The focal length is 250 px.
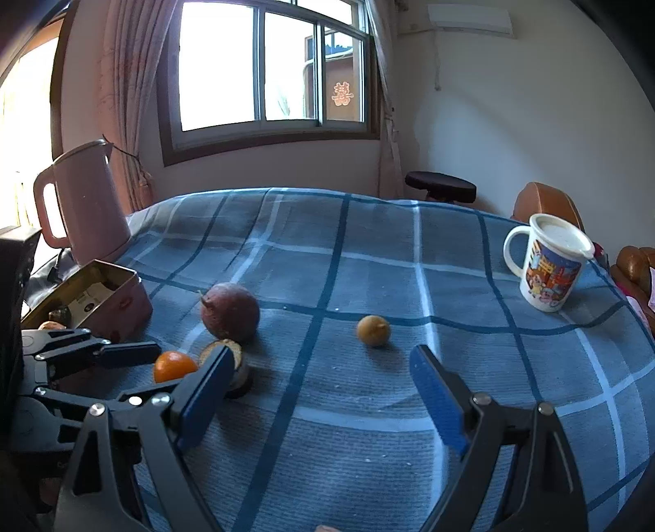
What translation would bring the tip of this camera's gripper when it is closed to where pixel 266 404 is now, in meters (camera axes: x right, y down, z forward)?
(-0.038, 0.049, 0.026)

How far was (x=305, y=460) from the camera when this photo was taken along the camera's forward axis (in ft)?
0.40

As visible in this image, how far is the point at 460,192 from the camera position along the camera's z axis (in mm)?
1625

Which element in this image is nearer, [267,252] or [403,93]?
[267,252]

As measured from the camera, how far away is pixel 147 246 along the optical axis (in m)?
0.36

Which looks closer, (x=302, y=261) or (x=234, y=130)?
(x=302, y=261)

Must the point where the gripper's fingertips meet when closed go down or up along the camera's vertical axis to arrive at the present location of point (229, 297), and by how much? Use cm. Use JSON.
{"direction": "up", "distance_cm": 2.3}

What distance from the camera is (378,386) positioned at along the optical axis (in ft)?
0.55

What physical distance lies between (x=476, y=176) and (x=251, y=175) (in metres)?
1.95

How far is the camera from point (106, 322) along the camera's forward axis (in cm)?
17.3

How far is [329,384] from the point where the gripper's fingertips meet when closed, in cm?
5.6

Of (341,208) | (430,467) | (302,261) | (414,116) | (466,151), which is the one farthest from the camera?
(414,116)

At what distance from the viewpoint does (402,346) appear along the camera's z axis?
0.20 meters

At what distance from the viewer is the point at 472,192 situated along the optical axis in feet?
5.25

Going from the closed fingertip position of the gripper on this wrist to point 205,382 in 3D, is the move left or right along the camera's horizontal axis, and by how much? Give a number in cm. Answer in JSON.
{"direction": "left", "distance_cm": 4.4}

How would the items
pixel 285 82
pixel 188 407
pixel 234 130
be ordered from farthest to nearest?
pixel 285 82, pixel 234 130, pixel 188 407

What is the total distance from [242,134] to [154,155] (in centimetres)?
52.9

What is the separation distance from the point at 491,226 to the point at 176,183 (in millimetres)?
1239

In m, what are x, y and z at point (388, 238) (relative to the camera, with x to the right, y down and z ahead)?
(0.091, -0.056, 0.322)

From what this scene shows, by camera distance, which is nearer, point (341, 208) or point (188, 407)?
point (188, 407)

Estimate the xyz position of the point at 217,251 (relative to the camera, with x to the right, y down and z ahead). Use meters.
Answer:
(-0.146, -0.040, 0.336)

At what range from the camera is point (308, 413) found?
150mm

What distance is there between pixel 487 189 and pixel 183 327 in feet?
8.15

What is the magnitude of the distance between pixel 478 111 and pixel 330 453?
253.6 centimetres

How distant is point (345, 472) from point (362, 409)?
0.153ft

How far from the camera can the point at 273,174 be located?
4.651 ft

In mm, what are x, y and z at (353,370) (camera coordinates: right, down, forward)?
(26, 68, 181)
